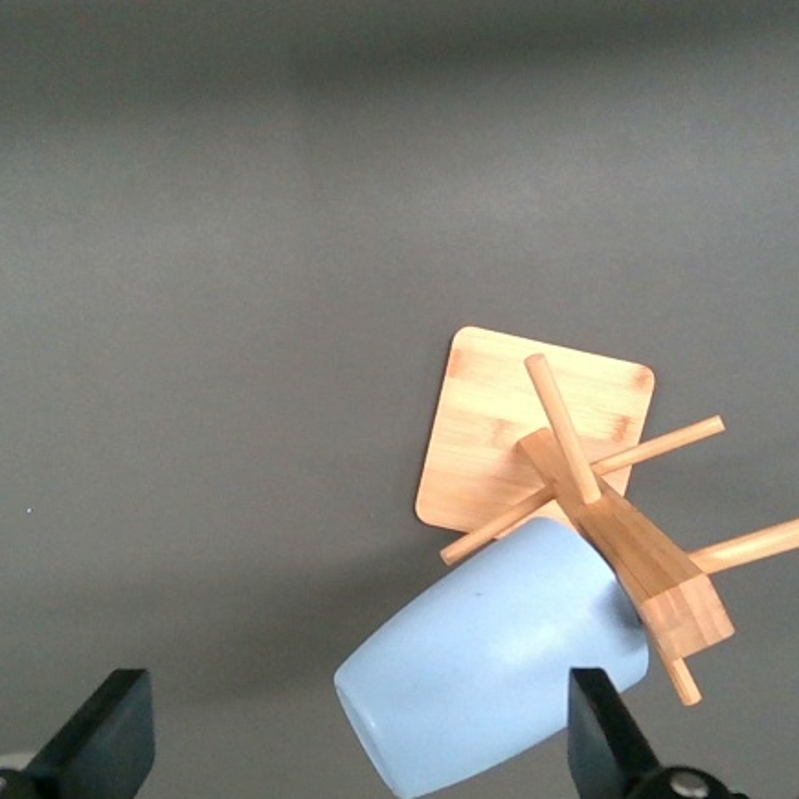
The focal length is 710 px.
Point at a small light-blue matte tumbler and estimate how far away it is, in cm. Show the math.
Location: (454, 687)
Opposite edges: (360, 739), (616, 580)
Apparent size = sqrt((616 - 360)^2 + (739 - 580)^2) = 301 px
Physical size ≈ 11.1 cm
Distance = focal length * physical size / apparent size = 710 * 11.1 / 301 = 26.2 cm
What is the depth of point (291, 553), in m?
0.595
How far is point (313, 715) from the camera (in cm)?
61.6
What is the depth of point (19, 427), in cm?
58.7
